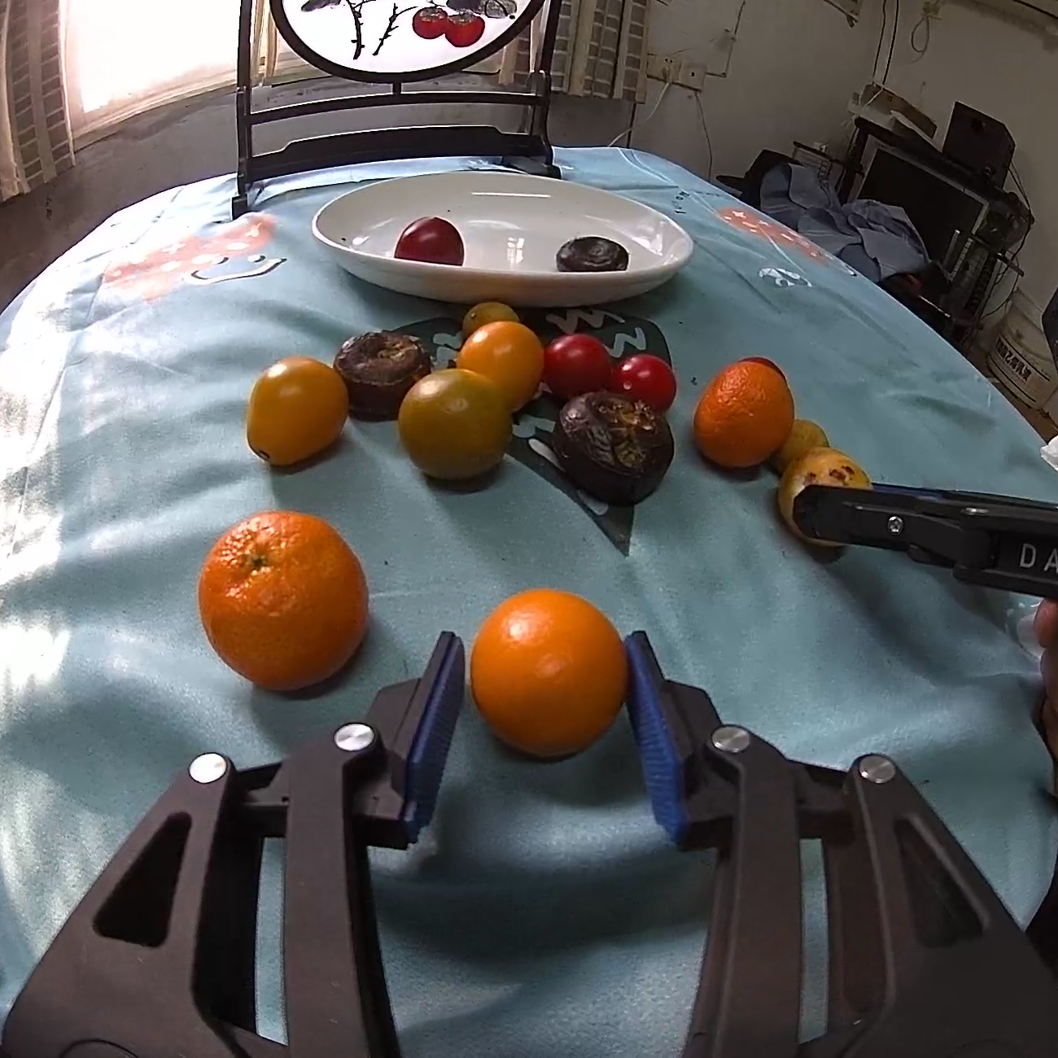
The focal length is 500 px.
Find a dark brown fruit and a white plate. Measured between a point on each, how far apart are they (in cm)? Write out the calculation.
Dark brown fruit: at (614, 446), depth ≈ 16.5 cm
White plate: at (510, 218), depth ≈ 36.0 cm
Offset across the image ≈ 22.7 cm
Depth offset = 36.0 - 16.5 = 19.5 cm
Total distance = sqrt(offset across the image^2 + depth offset^2) = sqrt(22.7^2 + 19.5^2) = 29.9 cm
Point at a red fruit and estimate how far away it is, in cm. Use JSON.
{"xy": [579, 365], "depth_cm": 19.7}
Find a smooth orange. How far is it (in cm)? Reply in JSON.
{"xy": [280, 589], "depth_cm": 10.1}
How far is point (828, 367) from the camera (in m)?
0.275
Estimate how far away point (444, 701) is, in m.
0.097
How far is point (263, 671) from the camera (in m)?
0.103
